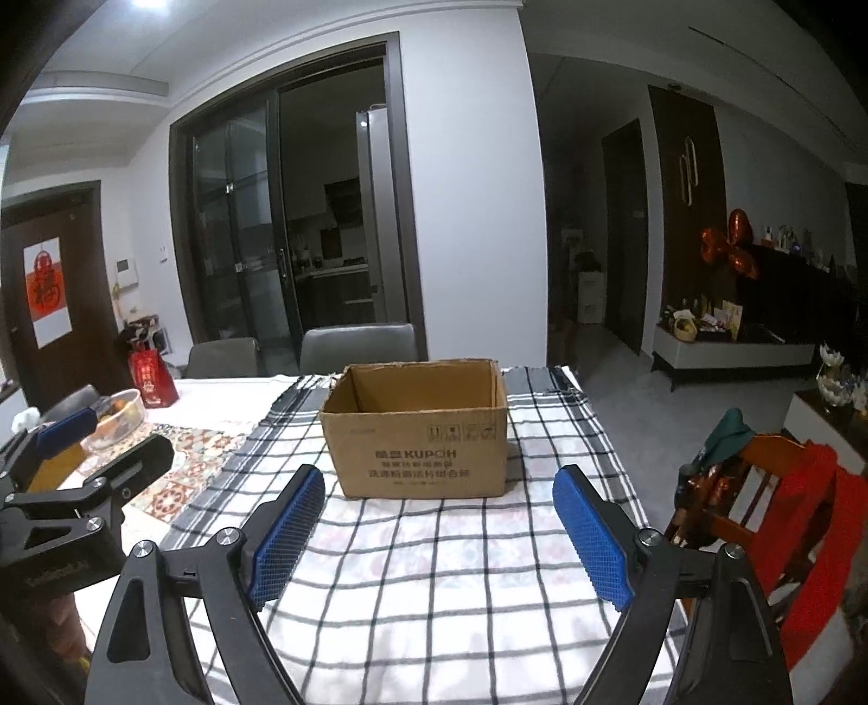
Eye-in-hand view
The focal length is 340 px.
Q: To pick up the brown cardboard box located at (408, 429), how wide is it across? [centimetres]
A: 22.7
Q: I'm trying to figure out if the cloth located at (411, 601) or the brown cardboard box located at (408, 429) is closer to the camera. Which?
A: cloth
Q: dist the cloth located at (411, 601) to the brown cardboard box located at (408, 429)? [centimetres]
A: 20.3
